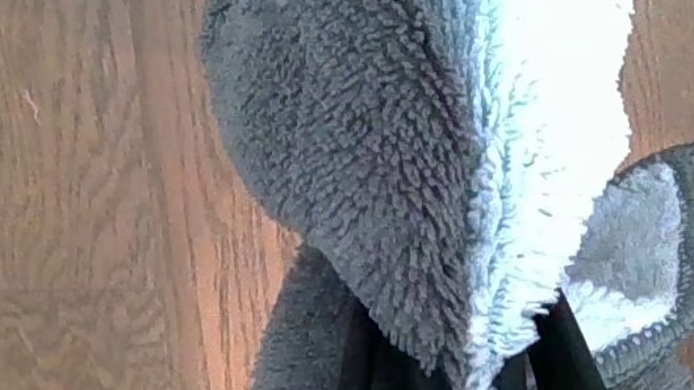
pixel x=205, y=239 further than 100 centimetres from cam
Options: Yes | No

No

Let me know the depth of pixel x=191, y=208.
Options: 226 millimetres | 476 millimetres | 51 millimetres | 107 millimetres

476 millimetres

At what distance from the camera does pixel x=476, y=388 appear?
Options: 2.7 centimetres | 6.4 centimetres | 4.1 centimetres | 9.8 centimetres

9.8 centimetres

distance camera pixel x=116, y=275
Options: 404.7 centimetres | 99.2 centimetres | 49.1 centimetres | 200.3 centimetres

49.1 centimetres

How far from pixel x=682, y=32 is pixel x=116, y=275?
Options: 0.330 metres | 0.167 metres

0.330 metres

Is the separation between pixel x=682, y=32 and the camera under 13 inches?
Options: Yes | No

No

